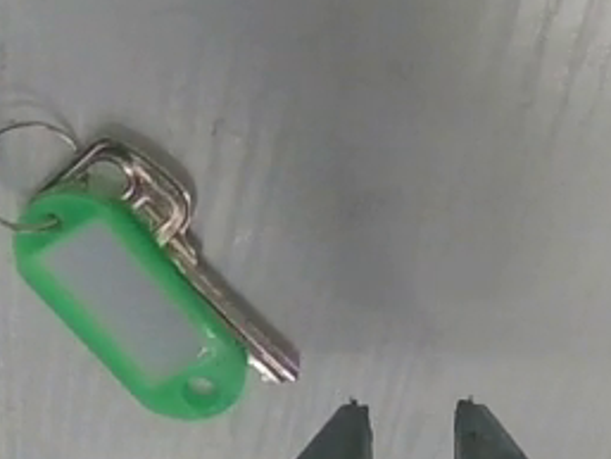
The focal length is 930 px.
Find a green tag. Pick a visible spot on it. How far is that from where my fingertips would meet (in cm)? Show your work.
Where the fingertips would meet: pixel (410, 422), depth ≈ 14.9 cm
Green tag: pixel (96, 265), depth ≈ 15.7 cm
Ahead = object depth - fingertip depth = 15.7 - 14.9 = 0.8 cm
Right of the fingertips ≈ -5.3 cm
Down from the fingertips ≈ -2.6 cm
Total distance = sqrt(ahead^2 + right^2 + down^2) = sqrt(0.8^2 + (-5.3)^2 + (-2.6)^2) = 6.0 cm
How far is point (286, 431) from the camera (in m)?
0.179
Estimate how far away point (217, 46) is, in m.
0.144
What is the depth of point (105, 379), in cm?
17.1
